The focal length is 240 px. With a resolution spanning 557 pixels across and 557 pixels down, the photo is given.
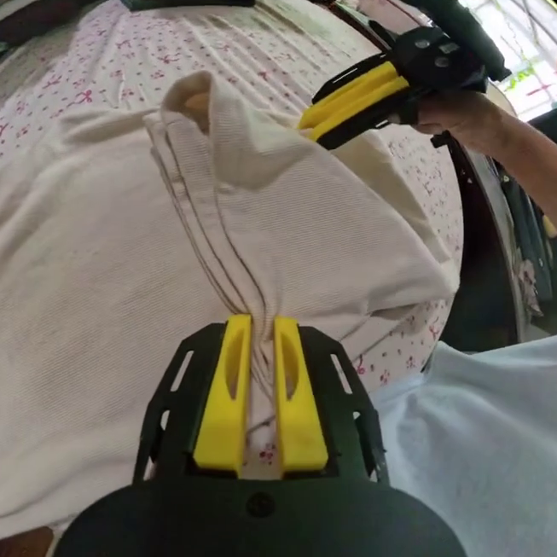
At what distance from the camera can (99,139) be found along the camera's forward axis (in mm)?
131

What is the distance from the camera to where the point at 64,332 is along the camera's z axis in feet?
0.339

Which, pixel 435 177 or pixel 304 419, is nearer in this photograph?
pixel 304 419

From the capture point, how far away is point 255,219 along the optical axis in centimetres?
16.4

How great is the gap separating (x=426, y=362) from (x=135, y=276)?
28.5 cm

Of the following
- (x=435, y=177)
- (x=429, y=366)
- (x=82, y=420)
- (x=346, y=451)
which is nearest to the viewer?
(x=346, y=451)

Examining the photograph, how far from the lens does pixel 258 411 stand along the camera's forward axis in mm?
141

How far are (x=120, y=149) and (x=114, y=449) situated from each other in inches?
7.88

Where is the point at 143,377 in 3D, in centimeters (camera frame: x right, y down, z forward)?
(-7.8, 5.5, 11.7)

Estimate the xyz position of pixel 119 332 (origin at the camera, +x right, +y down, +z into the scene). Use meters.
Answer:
(-0.091, 0.028, 0.117)

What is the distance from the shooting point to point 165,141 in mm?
151

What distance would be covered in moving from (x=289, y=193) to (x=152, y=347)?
136mm

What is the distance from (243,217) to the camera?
163mm

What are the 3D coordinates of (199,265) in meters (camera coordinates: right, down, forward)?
(-0.049, -0.009, 0.146)

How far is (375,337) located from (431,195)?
24.3 cm

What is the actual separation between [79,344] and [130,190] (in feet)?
0.335

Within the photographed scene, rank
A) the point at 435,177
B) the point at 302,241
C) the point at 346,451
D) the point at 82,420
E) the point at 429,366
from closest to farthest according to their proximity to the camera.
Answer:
the point at 346,451
the point at 82,420
the point at 302,241
the point at 429,366
the point at 435,177

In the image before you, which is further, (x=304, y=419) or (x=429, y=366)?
(x=429, y=366)

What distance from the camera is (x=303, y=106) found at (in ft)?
0.757

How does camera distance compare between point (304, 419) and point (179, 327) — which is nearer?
point (304, 419)

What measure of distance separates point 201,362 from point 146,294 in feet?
0.226

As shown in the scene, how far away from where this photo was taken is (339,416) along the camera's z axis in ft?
0.220

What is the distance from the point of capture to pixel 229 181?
0.533 ft
